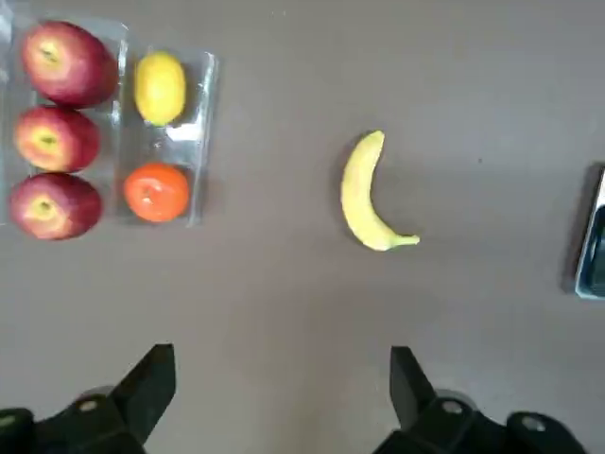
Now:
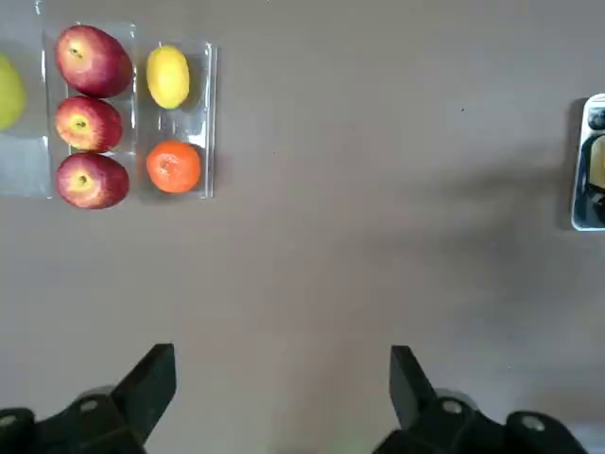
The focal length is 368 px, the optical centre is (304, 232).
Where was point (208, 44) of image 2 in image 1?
[210, 55]
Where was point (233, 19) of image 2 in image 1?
[241, 28]
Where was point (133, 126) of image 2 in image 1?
[113, 143]
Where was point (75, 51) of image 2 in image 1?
[47, 53]
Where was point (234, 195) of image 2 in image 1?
[223, 225]
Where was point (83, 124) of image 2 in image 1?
[51, 140]
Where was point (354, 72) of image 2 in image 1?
[372, 105]
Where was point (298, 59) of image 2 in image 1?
[311, 83]
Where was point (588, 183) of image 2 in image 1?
[597, 251]
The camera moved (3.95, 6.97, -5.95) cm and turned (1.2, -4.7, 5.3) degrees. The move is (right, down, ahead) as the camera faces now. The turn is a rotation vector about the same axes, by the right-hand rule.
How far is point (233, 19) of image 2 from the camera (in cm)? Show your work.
Match in image 1: (241, 28)
Lens distortion: small
Corrected for the turn = (241, 28) rotated by (-1.2, 4.7, -5.3) degrees = (254, 46)
Shift in y = 46 - 19 = 27 px
Pixels from centre = 46 - 232 = -186 px
Depth = (focal length * move down - pixels from centre * move ahead) / shift = (368 * 6.97 - (-186) * (-5.95)) / 27 = (2564.96 - 1106.7) / 27 = 1458.26 / 27 = 54.0 cm
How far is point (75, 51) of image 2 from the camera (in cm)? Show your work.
Match in image 1: (47, 53)
Lens distortion: small
Corrected for the turn = (47, 53) rotated by (-1.2, 4.7, -5.3) degrees = (78, 93)
Shift in y = 93 - 51 = 42 px
Pixels from centre = 93 - 232 = -139 px
Depth = (focal length * move down - pixels from centre * move ahead) / shift = (368 * 6.97 - (-139) * (-5.95)) / 42 = (2564.96 - 827.05) / 42 = 1737.91 / 42 = 41.4 cm
